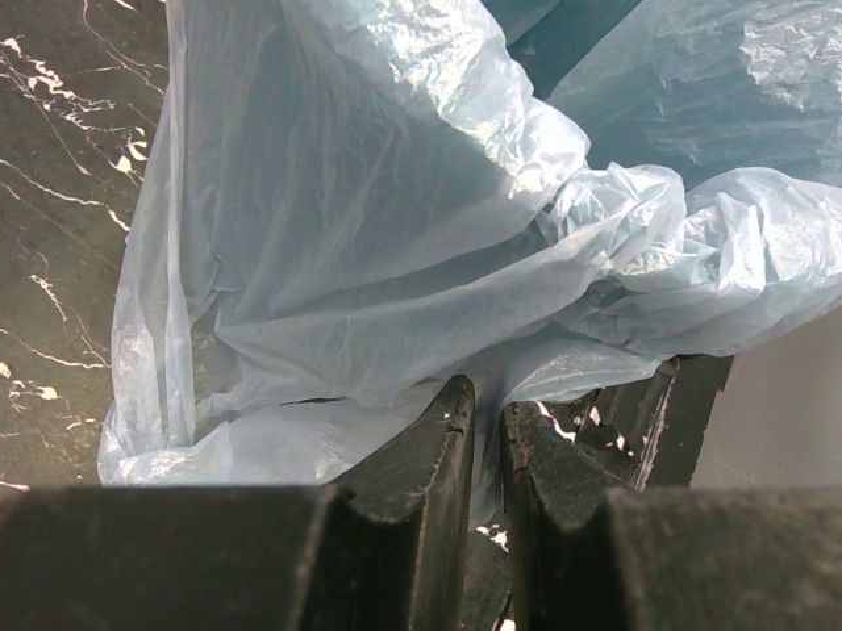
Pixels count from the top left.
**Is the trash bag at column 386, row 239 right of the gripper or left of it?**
Going by the photo, left.

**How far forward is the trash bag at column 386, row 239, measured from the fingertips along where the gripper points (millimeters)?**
I'd say 17 millimeters.

